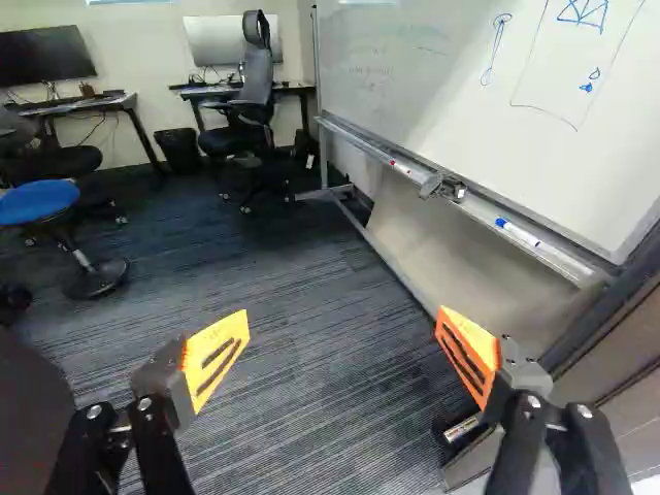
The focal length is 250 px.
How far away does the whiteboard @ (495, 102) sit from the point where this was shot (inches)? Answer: About 24.2 inches.
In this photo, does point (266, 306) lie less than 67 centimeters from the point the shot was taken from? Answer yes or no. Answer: No.
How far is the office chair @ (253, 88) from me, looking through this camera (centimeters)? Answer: About 179.9 centimeters.
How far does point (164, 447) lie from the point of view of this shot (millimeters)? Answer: About 86 millimeters.
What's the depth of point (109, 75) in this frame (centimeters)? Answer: About 215.0 centimeters.
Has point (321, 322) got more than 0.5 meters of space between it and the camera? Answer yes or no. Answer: Yes.
